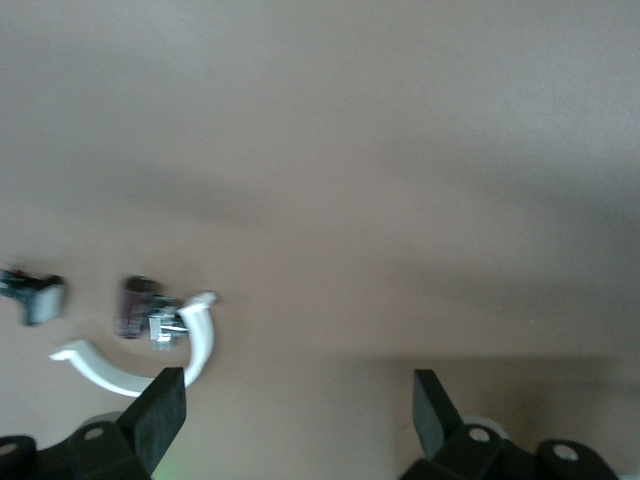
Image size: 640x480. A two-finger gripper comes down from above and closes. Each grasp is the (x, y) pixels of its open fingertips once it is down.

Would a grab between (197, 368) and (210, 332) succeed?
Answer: No

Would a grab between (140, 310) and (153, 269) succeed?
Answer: No

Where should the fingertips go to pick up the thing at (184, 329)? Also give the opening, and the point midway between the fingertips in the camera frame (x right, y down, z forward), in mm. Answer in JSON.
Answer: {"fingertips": [[180, 342], [227, 359]], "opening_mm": 53, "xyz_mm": [-130, 117, 423]}

